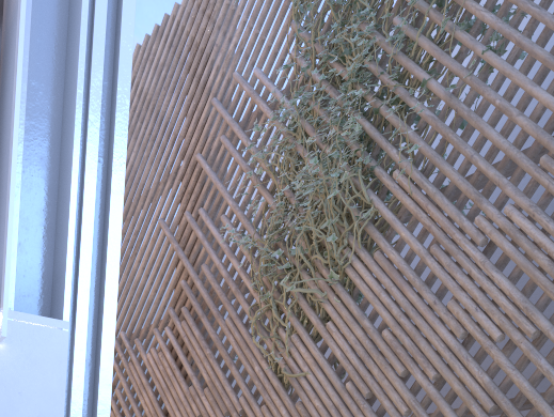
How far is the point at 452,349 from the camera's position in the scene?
3042 millimetres

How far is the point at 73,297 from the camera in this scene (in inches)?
51.7

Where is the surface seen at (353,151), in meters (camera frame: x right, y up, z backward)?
(0.28, 0.18, -3.71)

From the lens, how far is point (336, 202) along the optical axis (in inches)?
148

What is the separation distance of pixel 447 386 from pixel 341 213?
5.65 feet

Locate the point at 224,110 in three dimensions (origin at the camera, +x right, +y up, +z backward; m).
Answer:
(-0.25, 0.42, -4.76)

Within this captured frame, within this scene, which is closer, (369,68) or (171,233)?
(369,68)

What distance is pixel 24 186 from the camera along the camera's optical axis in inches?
54.9

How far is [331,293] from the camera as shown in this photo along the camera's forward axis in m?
3.66

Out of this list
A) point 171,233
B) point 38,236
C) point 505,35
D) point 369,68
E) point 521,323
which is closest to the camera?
point 38,236

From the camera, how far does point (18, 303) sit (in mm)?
1329

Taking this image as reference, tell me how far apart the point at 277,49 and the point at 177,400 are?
158 cm

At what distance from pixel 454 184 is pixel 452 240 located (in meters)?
0.22

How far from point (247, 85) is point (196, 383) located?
1.32 metres

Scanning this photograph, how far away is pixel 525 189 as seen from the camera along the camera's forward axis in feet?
10.2

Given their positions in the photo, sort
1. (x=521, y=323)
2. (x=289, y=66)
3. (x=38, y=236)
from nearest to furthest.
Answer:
(x=38, y=236)
(x=521, y=323)
(x=289, y=66)

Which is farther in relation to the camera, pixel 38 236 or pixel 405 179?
pixel 405 179

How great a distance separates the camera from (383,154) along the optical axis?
4033 millimetres

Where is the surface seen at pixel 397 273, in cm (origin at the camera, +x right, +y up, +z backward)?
(43, -22, -339)

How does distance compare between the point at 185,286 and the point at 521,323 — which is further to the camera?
the point at 185,286

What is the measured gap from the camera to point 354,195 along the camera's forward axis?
3769 mm

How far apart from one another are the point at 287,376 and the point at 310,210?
2.07 ft

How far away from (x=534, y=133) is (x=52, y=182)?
1.99 meters
